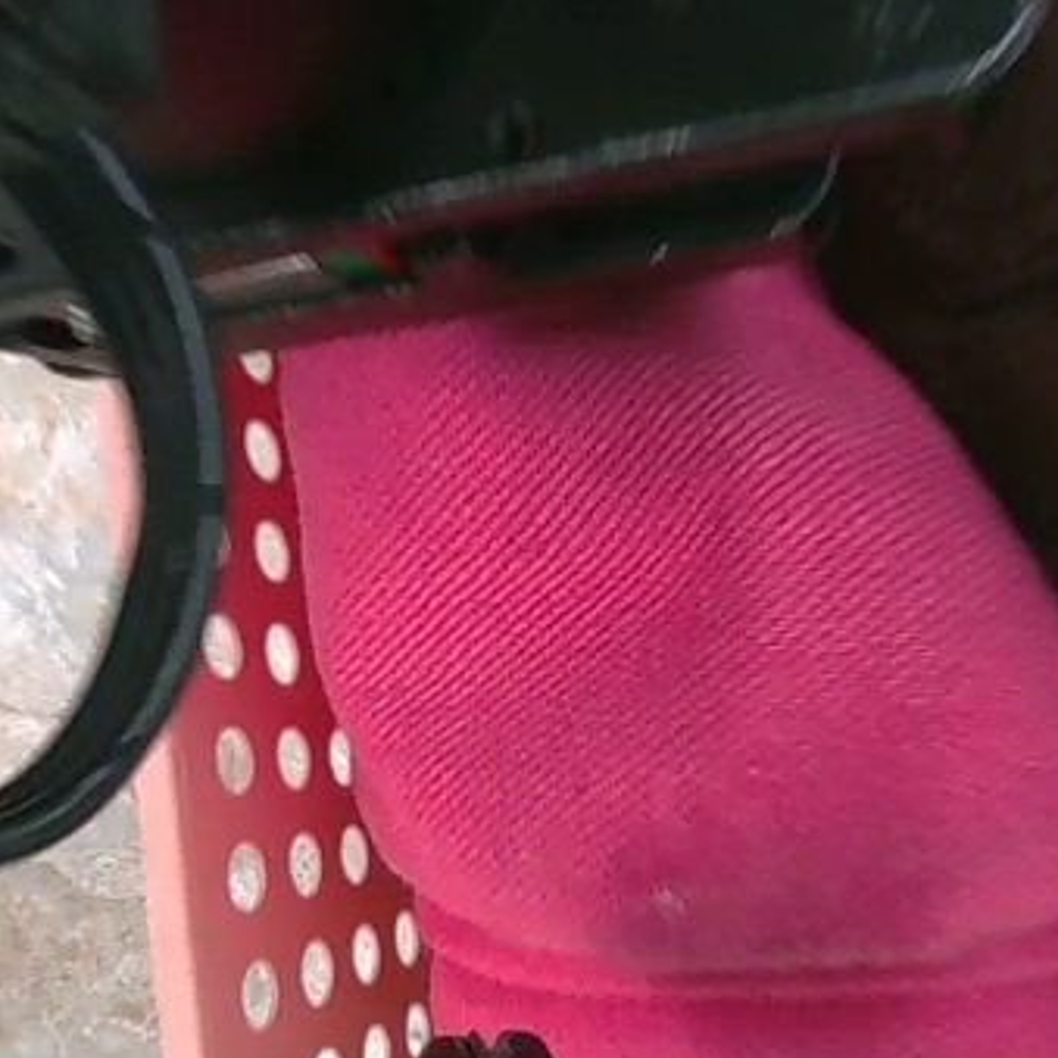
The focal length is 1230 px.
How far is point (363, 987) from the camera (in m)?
0.178
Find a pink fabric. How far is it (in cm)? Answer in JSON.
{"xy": [769, 803], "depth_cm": 10.8}
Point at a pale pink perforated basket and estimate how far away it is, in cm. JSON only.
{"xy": [291, 959], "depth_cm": 16.2}
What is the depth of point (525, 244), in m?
0.097
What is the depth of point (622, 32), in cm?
7.7
